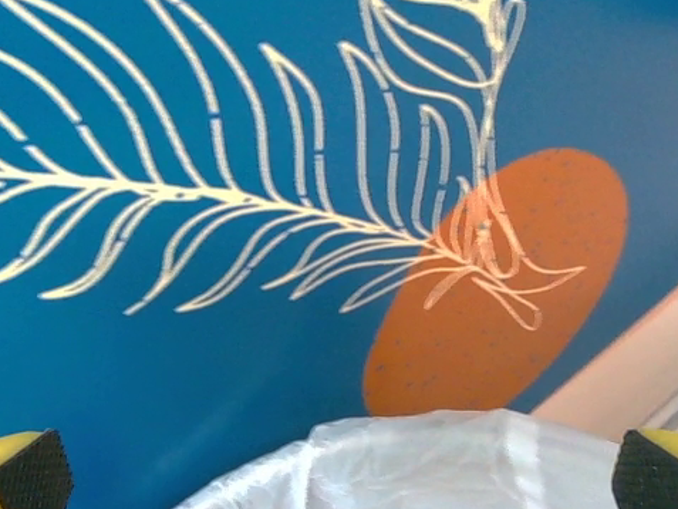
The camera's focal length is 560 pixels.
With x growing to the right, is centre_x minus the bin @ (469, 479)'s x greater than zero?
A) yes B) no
B
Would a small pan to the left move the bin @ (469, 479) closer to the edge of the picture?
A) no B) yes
B
